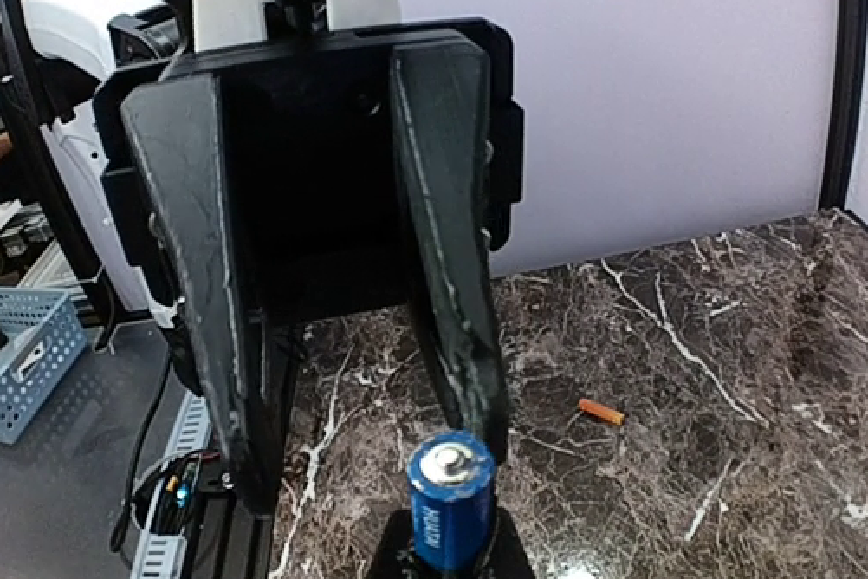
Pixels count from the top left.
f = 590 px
Operator: How far must you still advance to be level with the orange battery located at x=598, y=411? Reply in plain English.
Robot: The approach depth from the fingertips to the orange battery located at x=598, y=411 is about 31.0 centimeters.
Operator: How big is the sideways gap from the hand to the orange battery located at x=598, y=411, and which way? Reply in plain English.
Robot: The left-right offset of the orange battery located at x=598, y=411 with respect to the end effector is 13.0 centimeters right.
Operator: Tell me how the hand must move, in its own frame, to be at the blue battery located at x=453, y=468. Reply in plain English.
Robot: To bring the fingertips to the blue battery located at x=453, y=468, the gripper must move 0.0 centimeters right, 3.3 centimeters up and 1.4 centimeters back.
